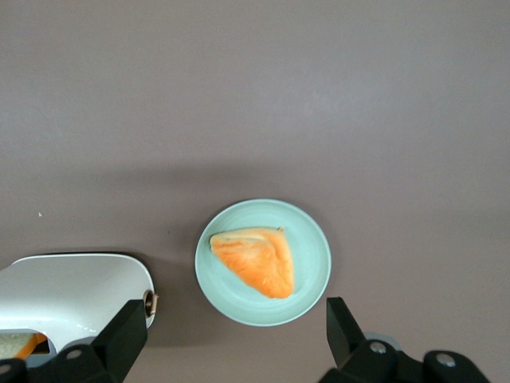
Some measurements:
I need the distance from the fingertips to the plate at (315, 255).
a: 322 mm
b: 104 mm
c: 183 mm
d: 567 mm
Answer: a: 322 mm
